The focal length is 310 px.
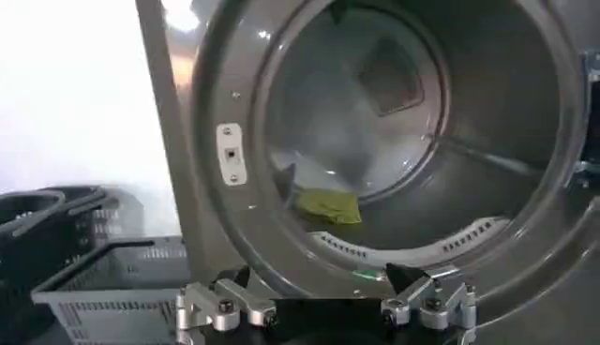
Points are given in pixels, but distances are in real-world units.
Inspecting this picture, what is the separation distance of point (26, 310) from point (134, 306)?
0.121ft

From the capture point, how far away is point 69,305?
0.072 metres

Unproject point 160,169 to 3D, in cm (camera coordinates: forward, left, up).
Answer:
(9.8, 4.5, 0.2)

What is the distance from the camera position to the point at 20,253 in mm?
81

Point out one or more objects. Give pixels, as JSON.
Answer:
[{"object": "clothes", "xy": [328, 206]}]

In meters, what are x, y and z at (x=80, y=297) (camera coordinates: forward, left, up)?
(0.072, 0.051, -0.028)

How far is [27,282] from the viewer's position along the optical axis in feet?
0.273

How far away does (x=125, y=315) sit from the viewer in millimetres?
74

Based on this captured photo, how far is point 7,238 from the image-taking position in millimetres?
78

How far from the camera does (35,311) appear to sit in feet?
0.279

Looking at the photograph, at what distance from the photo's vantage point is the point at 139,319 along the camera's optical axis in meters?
0.074

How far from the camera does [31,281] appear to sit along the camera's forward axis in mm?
84
